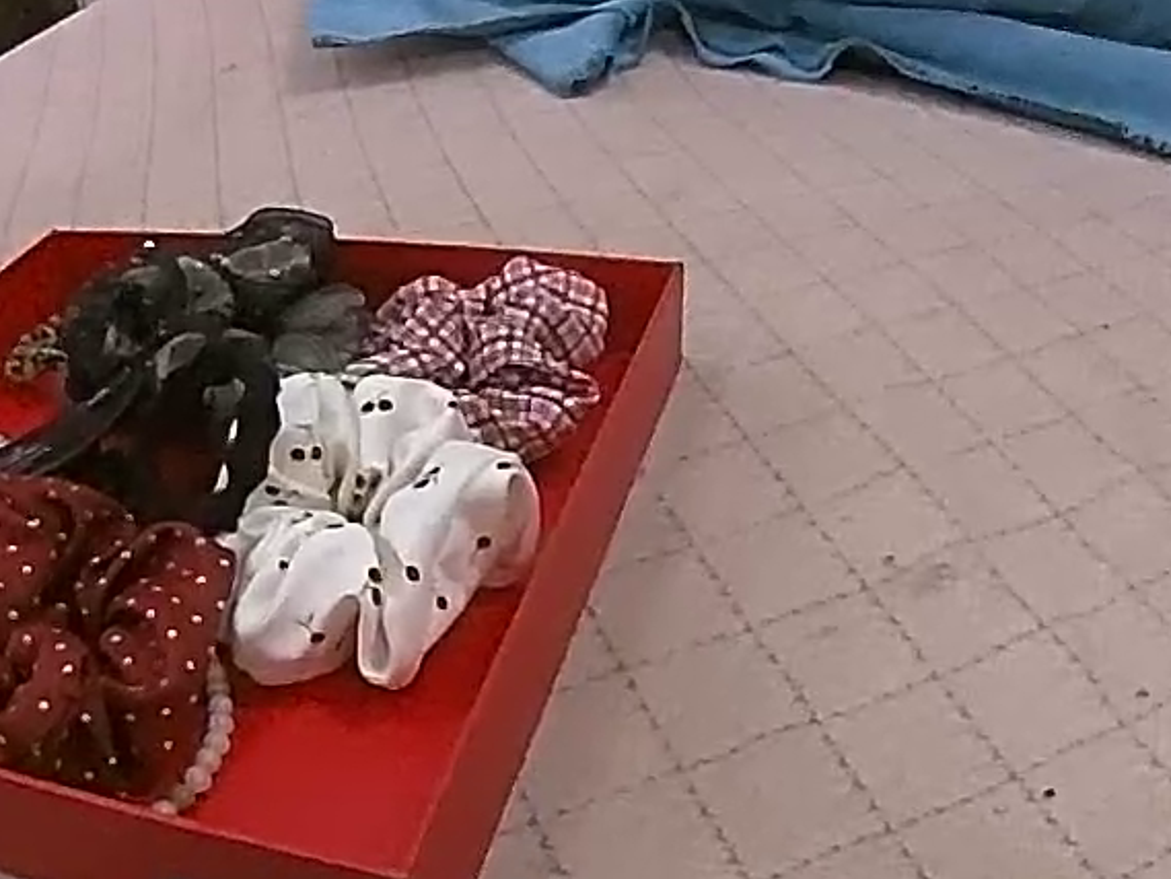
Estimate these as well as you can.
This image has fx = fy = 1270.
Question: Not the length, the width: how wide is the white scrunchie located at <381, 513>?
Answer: 7.2cm.

